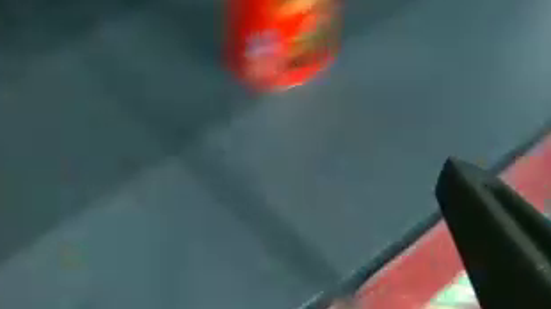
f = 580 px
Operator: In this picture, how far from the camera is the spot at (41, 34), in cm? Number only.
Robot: 42.2
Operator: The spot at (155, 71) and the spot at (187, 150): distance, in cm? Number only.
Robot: 7.9
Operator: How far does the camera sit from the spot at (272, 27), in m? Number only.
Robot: 0.379
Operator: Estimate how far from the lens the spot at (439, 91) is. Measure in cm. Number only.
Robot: 40.9
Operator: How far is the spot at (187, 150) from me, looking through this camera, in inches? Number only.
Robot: 14.7
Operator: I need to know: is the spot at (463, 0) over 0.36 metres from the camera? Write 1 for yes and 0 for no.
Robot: 1
